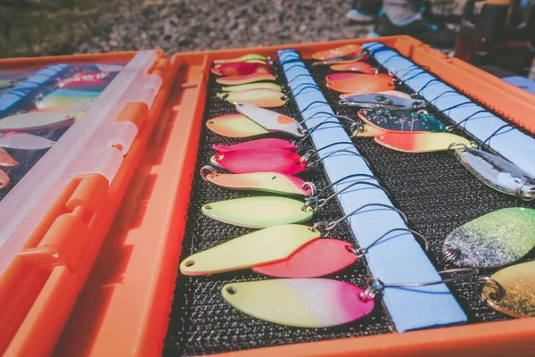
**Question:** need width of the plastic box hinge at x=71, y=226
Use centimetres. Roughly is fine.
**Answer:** I'd estimate 1 centimetre.

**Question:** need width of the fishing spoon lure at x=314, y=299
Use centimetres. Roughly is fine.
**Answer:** I'd estimate 1 centimetre.

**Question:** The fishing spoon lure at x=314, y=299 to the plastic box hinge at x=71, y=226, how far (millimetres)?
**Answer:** About 63 millimetres, straight-line.

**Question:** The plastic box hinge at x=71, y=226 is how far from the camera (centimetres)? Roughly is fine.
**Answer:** About 12 centimetres from the camera.

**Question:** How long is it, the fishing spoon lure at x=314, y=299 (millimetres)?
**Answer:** Roughly 59 millimetres.

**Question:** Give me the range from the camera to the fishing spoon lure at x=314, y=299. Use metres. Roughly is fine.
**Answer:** 0.12 metres or so.

